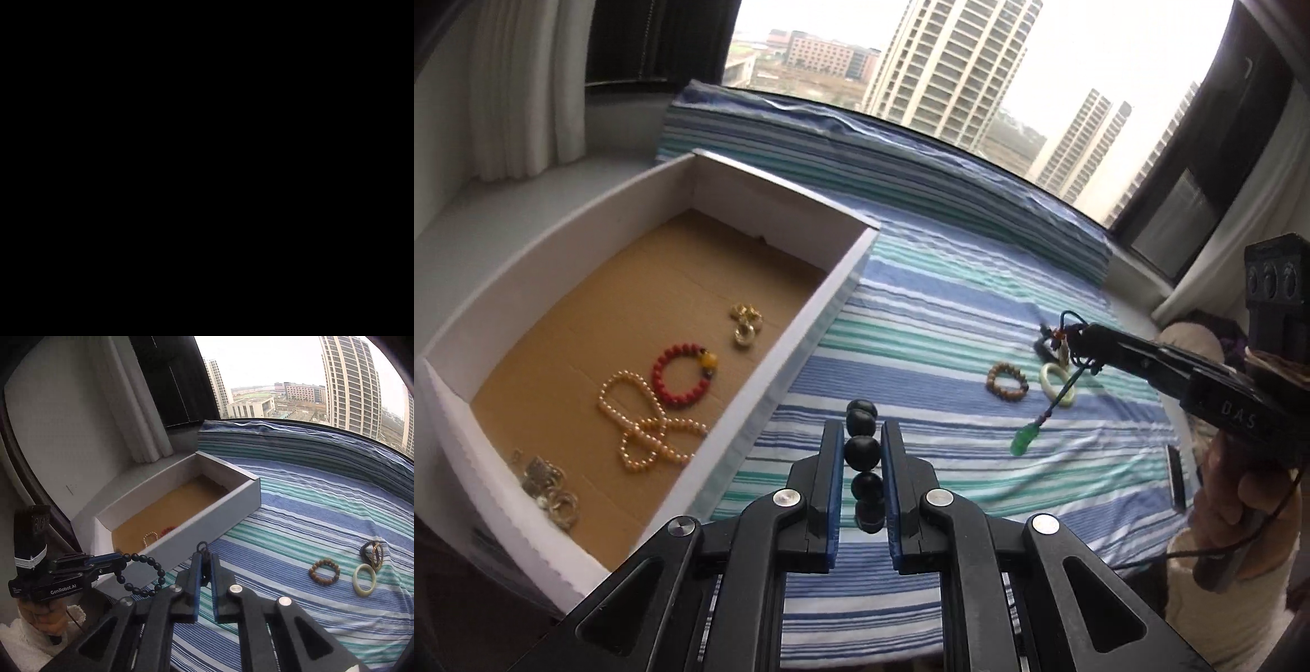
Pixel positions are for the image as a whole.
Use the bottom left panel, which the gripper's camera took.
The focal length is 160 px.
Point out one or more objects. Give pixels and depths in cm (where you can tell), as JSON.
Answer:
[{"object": "white box", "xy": [181, 532], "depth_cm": 32.9}, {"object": "smooth pale bangle", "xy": [364, 579]}, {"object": "striped cloth", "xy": [297, 517], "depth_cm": 37.7}, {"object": "brown wooden bead bracelet", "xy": [324, 572]}]

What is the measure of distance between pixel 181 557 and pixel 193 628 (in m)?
0.171

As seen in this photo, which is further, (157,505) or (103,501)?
(103,501)

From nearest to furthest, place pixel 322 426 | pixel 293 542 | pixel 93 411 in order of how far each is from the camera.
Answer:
1. pixel 293 542
2. pixel 322 426
3. pixel 93 411

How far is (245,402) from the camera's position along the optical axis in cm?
64.1

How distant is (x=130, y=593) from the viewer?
1.110 feet

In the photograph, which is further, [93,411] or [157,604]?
[93,411]

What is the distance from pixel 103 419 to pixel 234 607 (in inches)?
47.75

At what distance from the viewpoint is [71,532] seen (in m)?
0.713

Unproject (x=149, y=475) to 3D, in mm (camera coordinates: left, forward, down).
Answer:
(302, 807, -209)

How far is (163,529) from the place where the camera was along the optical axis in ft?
1.576

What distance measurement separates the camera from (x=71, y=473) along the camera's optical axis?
731mm

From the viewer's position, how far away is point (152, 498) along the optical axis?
1.915ft

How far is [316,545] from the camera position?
0.307 metres

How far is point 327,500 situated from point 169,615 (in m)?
0.511

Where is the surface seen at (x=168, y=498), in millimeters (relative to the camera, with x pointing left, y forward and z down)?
(140, 588, -60)

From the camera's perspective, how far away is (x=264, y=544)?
14.11 inches

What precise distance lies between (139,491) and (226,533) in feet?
1.139
